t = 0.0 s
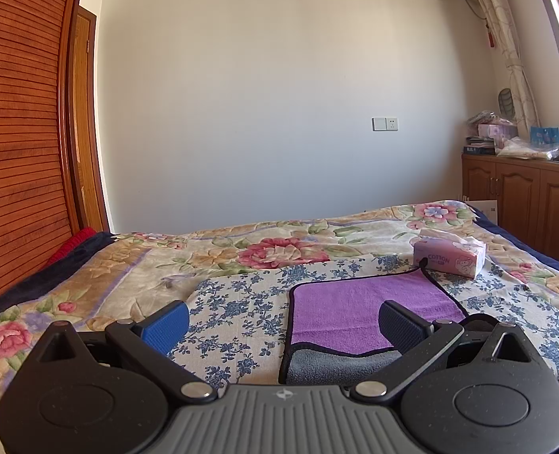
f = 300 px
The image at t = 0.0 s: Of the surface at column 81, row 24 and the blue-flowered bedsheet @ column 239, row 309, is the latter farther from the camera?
No

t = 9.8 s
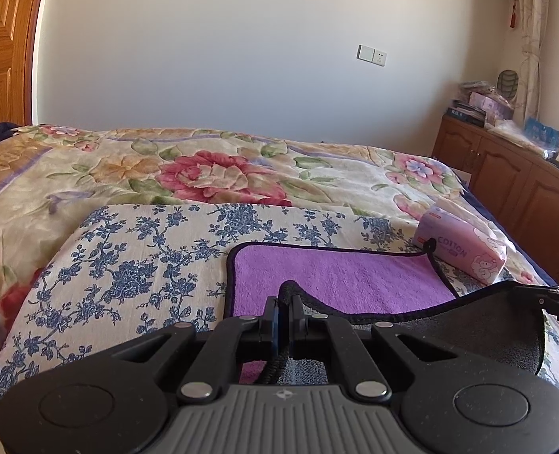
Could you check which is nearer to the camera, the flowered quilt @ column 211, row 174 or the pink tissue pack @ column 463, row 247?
The pink tissue pack is in front.

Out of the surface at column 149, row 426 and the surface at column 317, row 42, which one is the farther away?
The surface at column 317, row 42 is further away.

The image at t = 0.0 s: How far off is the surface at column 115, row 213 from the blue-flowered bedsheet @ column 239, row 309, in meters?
Just about 1.78 m.

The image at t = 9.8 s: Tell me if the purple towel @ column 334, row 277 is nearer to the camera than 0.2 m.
No

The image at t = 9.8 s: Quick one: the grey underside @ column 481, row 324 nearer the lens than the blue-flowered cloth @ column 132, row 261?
Yes

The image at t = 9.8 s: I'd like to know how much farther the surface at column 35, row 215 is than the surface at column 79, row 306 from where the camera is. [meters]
0.13 m farther.

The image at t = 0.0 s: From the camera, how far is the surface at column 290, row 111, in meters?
Depth: 1.73 m.

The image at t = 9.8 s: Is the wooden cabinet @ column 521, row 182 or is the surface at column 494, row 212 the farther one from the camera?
My answer is the surface at column 494, row 212.

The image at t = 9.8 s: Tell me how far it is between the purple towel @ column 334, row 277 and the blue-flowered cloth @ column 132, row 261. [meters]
Looks like 0.23 m.

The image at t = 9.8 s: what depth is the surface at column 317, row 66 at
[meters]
The surface at column 317, row 66 sits about 1.41 m away.

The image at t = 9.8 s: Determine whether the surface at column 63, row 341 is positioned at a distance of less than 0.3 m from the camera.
Yes

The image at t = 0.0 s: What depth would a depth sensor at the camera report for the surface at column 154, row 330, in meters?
Approximately 0.11 m.

